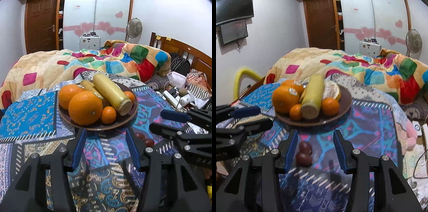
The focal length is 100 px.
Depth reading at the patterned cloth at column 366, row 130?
about 183 mm
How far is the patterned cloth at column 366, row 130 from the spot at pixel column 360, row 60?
about 797 mm
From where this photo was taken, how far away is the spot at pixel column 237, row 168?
about 42 mm
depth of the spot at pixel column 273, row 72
about 687 mm
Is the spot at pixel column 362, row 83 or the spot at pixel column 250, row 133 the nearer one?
the spot at pixel column 250, row 133
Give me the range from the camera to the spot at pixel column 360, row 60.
about 790 mm
